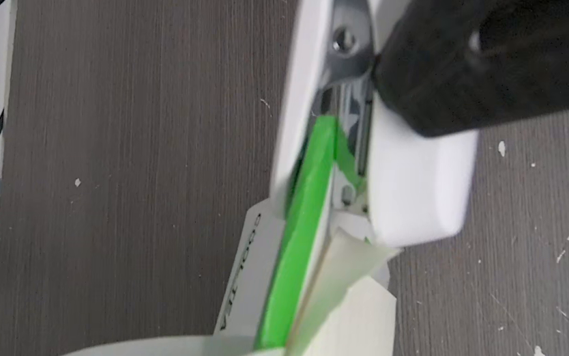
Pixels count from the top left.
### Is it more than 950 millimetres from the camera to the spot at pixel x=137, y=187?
No

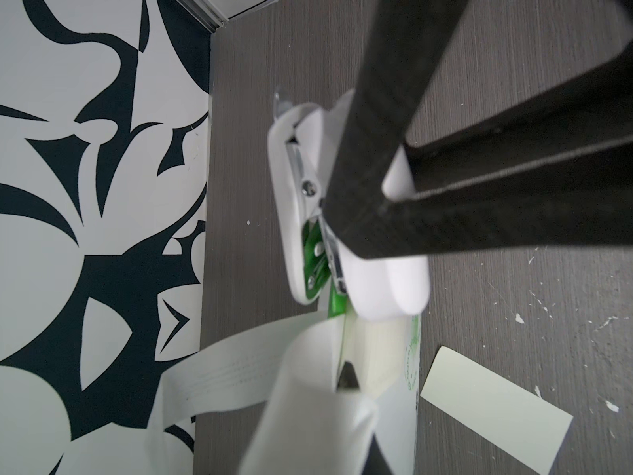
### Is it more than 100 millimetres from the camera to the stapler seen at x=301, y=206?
No

